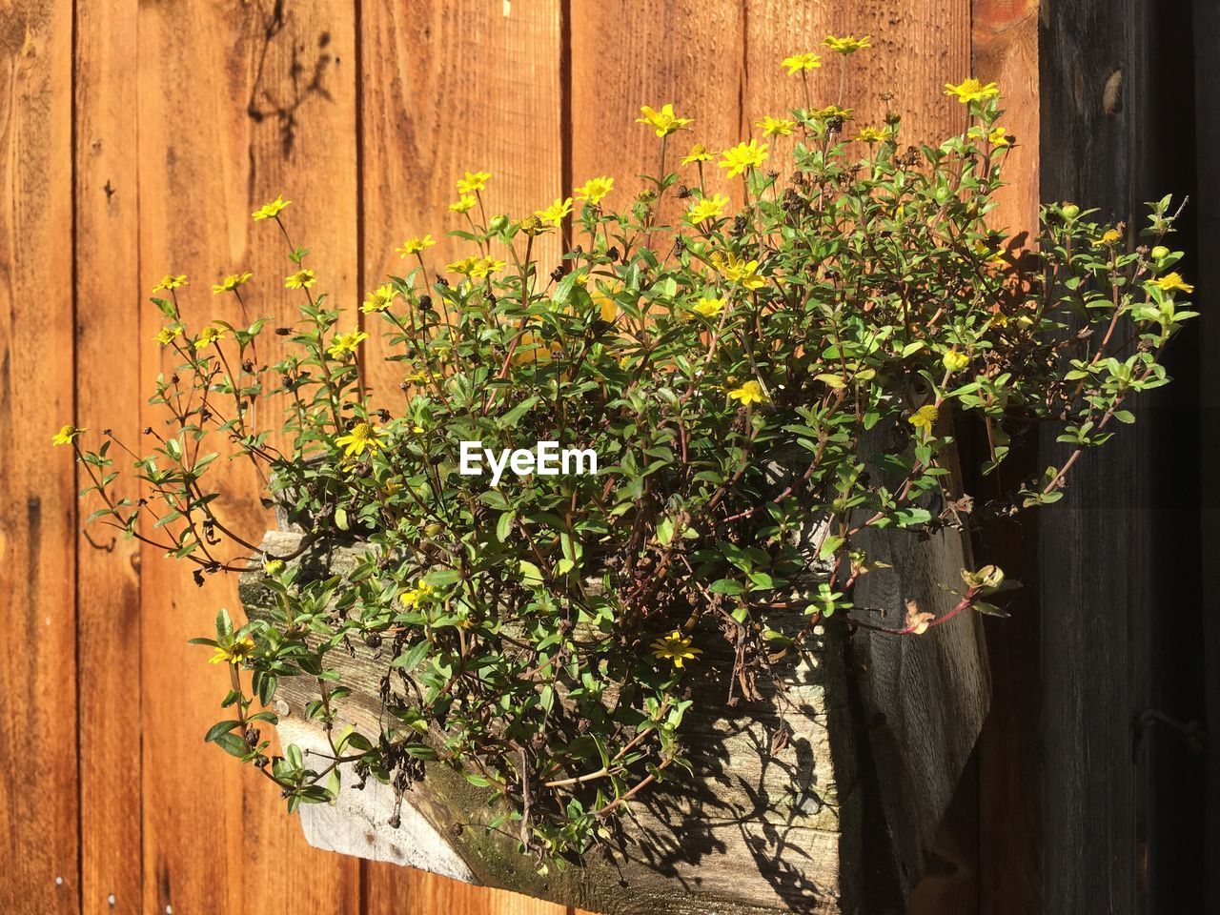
the green foliage clump longest dimension: 54.0 cm.
the green foliage clump camera range: 82.6 cm.
